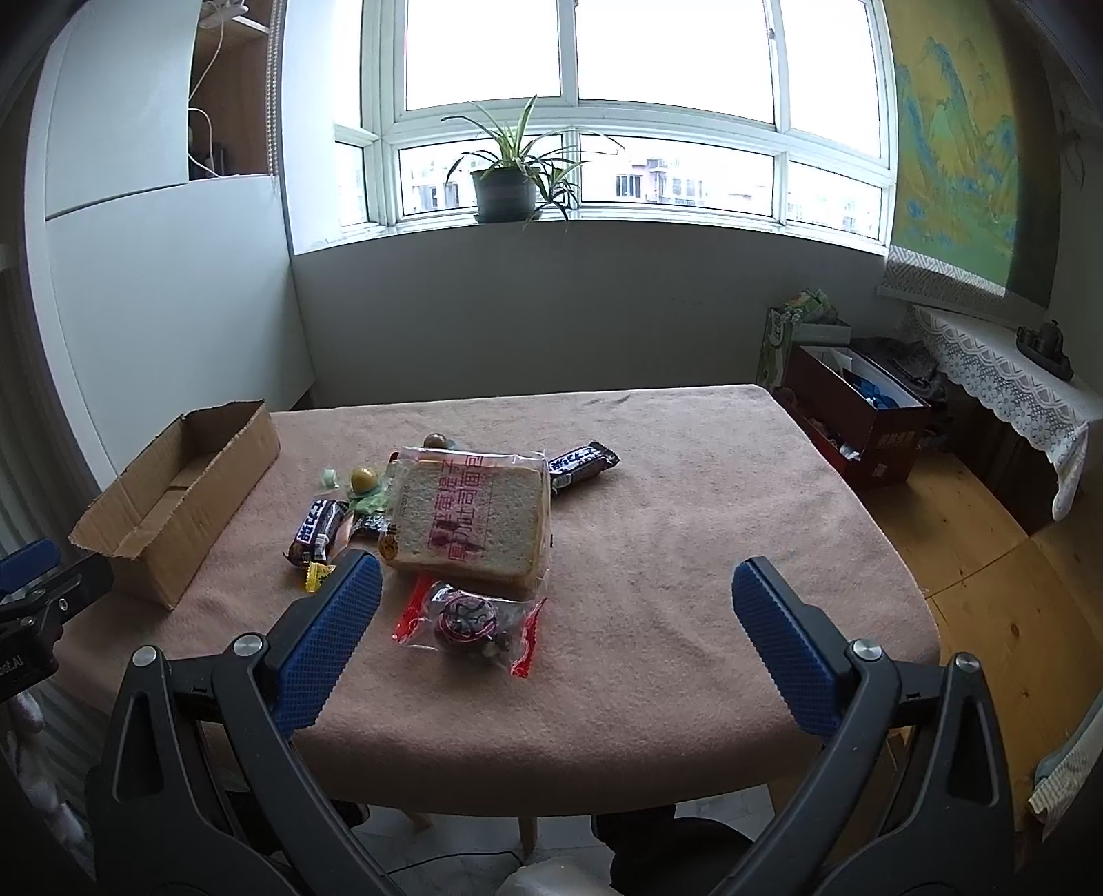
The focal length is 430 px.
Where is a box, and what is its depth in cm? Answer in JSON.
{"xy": [235, 449], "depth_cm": 32.9}
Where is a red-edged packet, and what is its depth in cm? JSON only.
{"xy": [446, 617], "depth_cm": 22.2}
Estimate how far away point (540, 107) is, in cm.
120.4
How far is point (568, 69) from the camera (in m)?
1.131
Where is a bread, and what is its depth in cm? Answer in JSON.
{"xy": [465, 515], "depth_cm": 27.2}
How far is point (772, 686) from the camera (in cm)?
19.2
